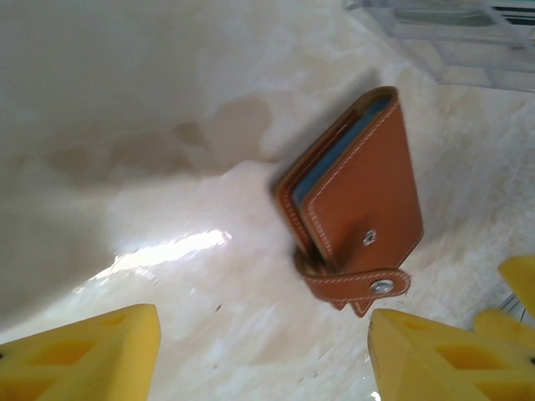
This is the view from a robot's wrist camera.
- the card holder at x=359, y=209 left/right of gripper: right
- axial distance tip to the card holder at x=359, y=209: 0.065 m
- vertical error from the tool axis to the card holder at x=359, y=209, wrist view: up by 0.004 m
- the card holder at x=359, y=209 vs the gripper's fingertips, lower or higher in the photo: higher
